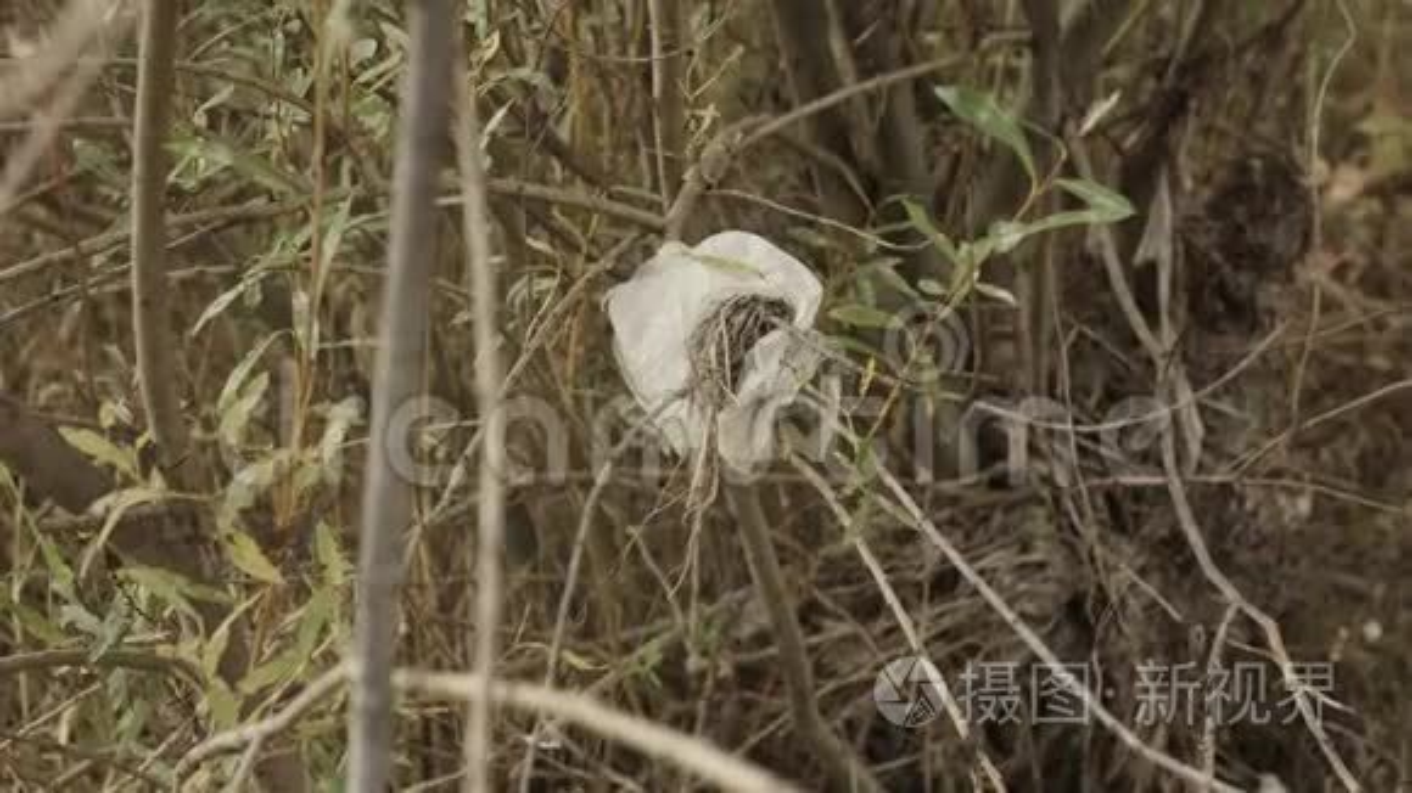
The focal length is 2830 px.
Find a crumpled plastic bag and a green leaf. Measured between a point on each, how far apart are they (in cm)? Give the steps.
Crumpled plastic bag: pixel (685, 310), depth ≈ 148.3 cm
Green leaf: pixel (1065, 220), depth ≈ 160.6 cm
Offset in the image plane ≈ 22.1 cm
Depth offset = 160.6 − 148.3 = 12.3 cm
Straight-line distance = √(offset in the image plane² + depth offset²) = √(22.1² + 12.3²) = 25.3 cm
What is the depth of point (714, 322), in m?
1.469
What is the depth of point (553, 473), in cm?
183.2
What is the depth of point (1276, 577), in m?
2.011
